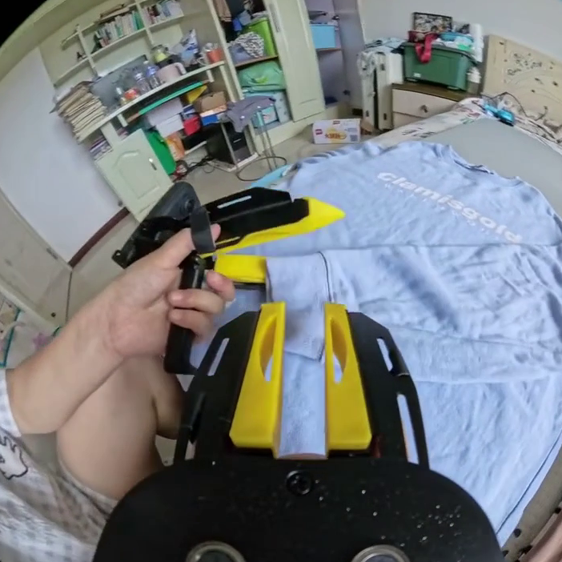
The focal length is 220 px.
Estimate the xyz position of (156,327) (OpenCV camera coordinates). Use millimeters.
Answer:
(-109, 38, 178)

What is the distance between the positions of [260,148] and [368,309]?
7.057 feet

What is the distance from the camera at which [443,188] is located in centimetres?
35.4

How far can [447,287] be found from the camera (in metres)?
0.23

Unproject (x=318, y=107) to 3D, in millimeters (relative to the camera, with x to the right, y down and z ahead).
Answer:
(344, -1840, 1995)

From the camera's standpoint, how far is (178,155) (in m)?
1.84

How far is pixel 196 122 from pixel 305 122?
1.07 metres

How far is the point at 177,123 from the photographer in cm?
166.7

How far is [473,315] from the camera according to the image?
0.647ft

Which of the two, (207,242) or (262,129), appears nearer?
(207,242)

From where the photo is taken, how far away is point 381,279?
245 millimetres

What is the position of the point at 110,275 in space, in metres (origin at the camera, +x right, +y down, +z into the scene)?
(-1.402, -0.080, 1.574)

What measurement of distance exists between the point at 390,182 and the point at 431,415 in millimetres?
415

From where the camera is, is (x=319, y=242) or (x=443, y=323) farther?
(x=319, y=242)

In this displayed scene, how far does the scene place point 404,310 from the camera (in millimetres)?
209

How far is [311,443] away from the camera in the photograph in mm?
164

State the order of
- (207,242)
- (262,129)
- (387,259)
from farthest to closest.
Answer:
(262,129), (387,259), (207,242)

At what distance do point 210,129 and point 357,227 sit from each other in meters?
2.06

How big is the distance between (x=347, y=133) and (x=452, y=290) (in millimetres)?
1945

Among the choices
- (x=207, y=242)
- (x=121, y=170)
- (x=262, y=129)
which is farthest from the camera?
(x=262, y=129)

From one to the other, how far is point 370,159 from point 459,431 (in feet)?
1.84

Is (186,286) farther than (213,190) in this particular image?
No

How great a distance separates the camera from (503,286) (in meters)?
0.21
